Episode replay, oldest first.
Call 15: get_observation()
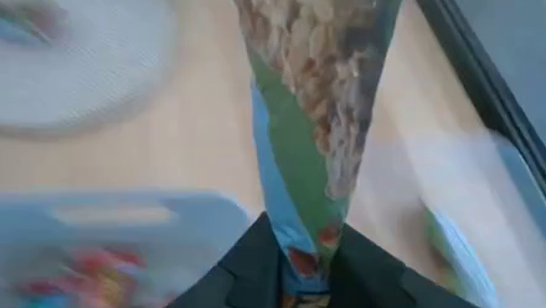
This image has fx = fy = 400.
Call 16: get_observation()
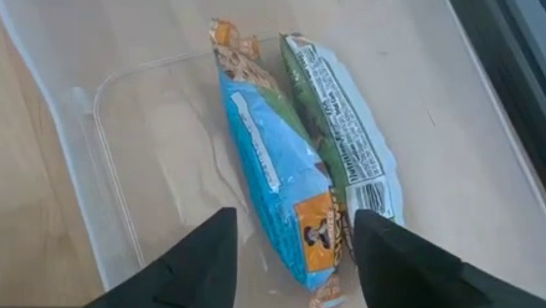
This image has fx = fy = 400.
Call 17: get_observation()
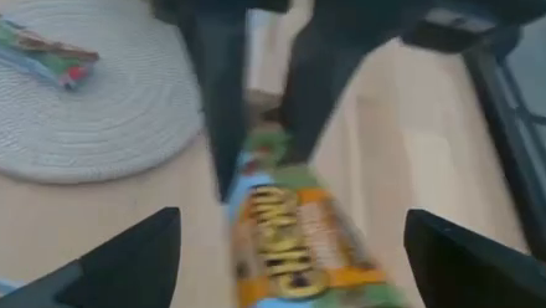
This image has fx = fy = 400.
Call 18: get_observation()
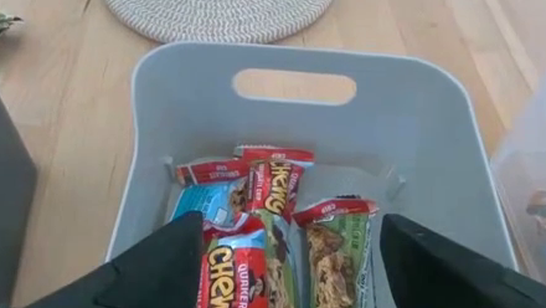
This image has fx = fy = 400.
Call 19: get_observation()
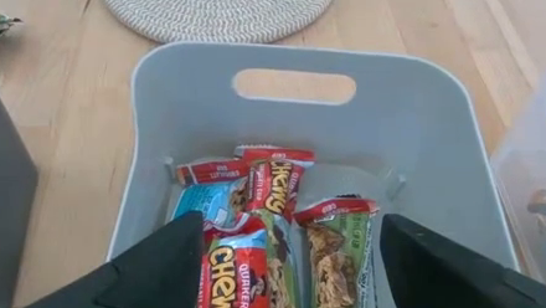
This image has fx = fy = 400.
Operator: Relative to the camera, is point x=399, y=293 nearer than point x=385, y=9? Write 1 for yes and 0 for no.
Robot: 1
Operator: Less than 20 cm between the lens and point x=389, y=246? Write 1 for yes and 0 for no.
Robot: 1
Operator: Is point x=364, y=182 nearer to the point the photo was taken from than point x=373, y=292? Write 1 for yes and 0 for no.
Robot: 0
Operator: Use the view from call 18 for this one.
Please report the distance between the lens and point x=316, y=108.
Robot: 20.1 cm.
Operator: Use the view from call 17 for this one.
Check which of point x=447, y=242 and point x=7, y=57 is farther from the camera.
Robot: Point x=7, y=57.
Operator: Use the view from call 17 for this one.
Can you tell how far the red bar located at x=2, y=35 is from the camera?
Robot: 28.5 cm.
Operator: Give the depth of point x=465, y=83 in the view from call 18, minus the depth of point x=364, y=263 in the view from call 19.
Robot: 10.7 cm.
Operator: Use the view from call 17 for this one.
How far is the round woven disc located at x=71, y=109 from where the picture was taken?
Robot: 28.0 cm.
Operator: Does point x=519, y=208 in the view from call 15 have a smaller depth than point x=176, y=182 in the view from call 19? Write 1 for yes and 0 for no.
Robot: 0
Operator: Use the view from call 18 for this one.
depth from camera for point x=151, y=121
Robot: 18.1 cm.
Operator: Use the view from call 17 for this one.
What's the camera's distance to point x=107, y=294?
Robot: 6.6 cm.
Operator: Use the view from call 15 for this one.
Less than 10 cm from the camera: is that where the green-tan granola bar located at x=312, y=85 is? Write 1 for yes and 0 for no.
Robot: 1
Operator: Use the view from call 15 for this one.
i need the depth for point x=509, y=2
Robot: 226.1 cm.
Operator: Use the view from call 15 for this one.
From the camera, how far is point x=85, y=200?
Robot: 18.7 cm.
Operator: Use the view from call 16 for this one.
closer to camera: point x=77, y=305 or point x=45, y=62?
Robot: Point x=77, y=305.
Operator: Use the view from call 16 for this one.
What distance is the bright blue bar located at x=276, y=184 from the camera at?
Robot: 16.8 cm.
